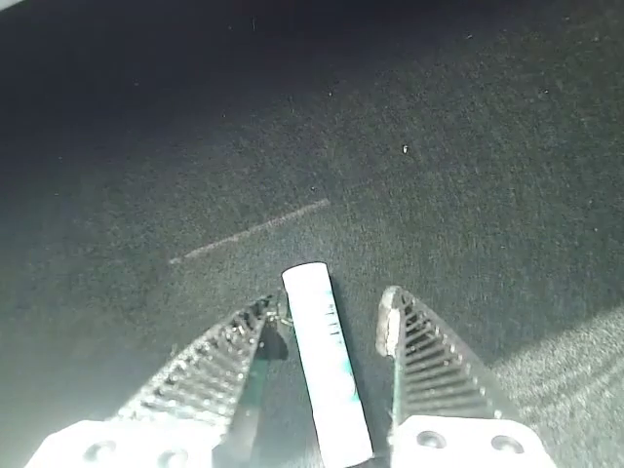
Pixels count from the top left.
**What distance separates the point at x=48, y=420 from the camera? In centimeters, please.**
Around 18.3 cm.

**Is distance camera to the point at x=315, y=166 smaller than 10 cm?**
nope

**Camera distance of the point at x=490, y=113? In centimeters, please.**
Close to 21.1 cm.

